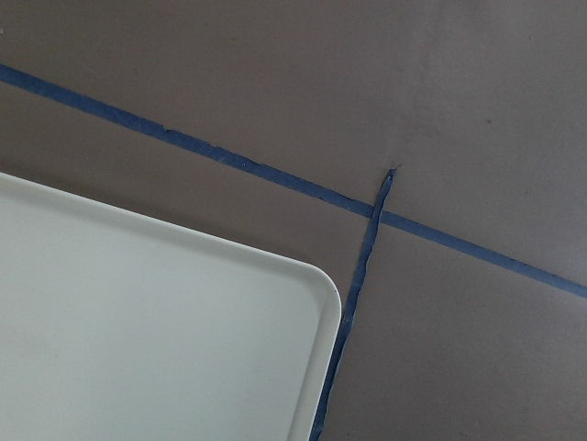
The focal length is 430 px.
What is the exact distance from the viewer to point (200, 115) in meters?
0.29

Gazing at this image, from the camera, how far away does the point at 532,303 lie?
376 millimetres

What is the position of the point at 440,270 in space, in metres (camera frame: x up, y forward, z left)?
(-0.039, 0.348, -0.120)

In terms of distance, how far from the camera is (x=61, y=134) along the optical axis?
0.27 metres

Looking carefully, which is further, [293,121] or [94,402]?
[293,121]

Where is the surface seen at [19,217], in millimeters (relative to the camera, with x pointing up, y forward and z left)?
(3, 256, 165)

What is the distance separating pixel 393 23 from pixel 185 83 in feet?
0.57

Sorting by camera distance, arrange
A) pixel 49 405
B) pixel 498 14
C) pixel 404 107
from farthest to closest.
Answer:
pixel 498 14 → pixel 404 107 → pixel 49 405

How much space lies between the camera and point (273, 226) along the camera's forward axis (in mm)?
306

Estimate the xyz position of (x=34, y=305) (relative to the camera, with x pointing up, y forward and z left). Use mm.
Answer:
(-50, 257, 157)

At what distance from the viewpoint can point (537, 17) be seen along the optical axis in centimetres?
38.6

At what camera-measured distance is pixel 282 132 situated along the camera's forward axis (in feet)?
1.02

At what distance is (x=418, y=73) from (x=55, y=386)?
13.48 inches

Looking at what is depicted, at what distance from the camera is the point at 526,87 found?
0.38 metres

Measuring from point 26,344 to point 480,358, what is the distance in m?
0.34

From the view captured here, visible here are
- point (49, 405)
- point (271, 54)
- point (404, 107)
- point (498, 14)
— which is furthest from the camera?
point (498, 14)

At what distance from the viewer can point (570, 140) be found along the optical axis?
39.4 centimetres

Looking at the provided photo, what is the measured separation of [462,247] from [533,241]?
7.5cm

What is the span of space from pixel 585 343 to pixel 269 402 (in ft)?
1.00

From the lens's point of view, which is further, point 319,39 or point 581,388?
point 581,388

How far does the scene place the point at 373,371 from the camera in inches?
12.90

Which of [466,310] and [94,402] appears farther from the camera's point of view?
[466,310]

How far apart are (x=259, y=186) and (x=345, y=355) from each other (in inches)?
5.58
